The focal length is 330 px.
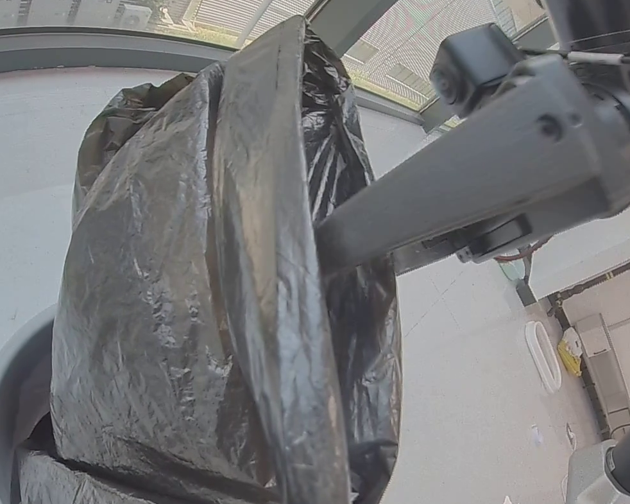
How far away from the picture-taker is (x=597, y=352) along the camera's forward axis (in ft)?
8.191

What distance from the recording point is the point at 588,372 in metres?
2.552

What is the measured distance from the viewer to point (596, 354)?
2.505 meters

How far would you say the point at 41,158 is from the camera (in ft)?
1.559

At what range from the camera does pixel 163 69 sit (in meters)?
0.796

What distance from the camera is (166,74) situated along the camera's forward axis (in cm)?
80.0

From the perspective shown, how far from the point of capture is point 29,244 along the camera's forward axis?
402mm

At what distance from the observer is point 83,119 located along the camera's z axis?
0.571m

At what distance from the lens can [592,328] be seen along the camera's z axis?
8.290ft
